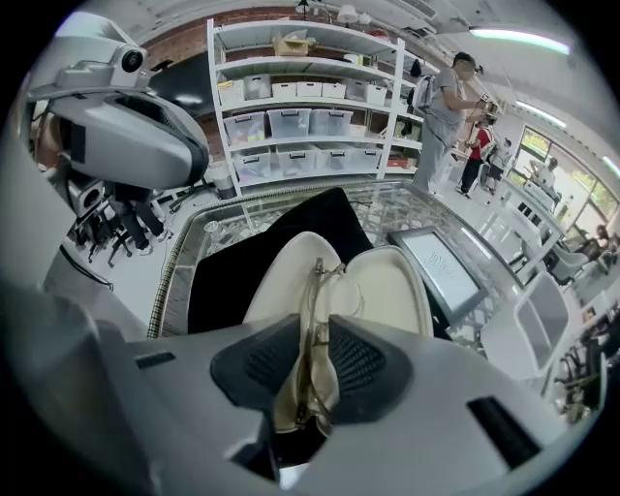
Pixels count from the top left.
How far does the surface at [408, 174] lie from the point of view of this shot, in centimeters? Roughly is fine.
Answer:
Approx. 217 centimeters.
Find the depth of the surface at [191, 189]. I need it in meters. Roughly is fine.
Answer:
Approx. 1.61 meters.
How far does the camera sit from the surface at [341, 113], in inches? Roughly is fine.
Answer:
Approx. 47 inches.
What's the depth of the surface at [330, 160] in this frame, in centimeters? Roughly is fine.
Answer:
Approx. 155 centimeters.
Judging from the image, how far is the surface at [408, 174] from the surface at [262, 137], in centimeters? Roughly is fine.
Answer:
Approx. 239 centimeters.
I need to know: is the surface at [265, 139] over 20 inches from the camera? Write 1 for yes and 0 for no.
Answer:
1
